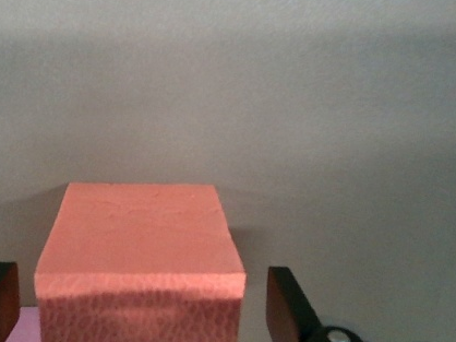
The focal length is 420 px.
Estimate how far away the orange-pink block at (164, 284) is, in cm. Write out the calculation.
Real span ≈ 5.6 cm
Opposite edges: (35, 284), (243, 284)
Span in pixels = 243 − 35 = 208 px
Distance from the camera = focal length × real span ÷ span in pixels = 420 × 5.6 ÷ 208 = 11.3 cm
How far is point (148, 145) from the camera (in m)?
0.167
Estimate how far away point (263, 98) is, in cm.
16.3
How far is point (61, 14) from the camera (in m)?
0.152
